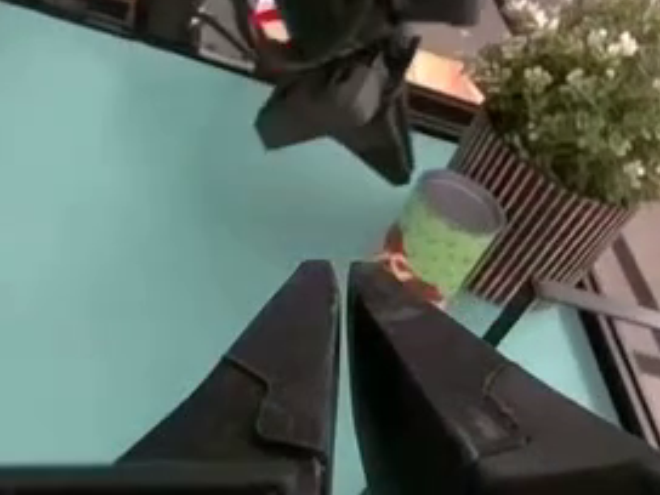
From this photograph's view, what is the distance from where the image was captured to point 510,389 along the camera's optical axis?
0.238 ft

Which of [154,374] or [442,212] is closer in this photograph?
[154,374]

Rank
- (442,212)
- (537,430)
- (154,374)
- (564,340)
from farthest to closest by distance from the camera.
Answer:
(564,340) > (442,212) > (154,374) > (537,430)

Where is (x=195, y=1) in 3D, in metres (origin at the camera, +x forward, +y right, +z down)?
(0.629, -0.111, -0.202)

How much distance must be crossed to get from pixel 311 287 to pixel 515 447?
1.52 inches

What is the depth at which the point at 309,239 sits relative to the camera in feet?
1.89

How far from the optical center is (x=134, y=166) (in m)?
0.56

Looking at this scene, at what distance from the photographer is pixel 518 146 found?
0.53 meters

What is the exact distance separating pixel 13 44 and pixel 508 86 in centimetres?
38.2

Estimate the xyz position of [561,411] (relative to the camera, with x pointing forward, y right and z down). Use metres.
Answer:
(0.069, 0.019, 0.014)

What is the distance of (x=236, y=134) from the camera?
63.2 cm

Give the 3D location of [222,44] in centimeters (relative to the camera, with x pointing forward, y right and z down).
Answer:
(68.6, -9.6, -18.0)

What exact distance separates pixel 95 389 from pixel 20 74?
28.5 cm

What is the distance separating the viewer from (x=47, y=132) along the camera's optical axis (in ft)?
1.80

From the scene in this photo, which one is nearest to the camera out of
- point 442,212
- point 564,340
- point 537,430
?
point 537,430

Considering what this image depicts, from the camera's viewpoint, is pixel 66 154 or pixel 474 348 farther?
pixel 66 154

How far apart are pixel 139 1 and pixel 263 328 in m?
0.62

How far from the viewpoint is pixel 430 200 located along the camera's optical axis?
52.3 cm

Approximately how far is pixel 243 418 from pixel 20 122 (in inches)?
21.06

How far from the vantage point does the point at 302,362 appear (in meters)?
0.08

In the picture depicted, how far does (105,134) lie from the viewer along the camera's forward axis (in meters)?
0.57

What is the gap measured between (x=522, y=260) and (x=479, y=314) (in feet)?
0.17

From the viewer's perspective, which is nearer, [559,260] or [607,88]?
[607,88]
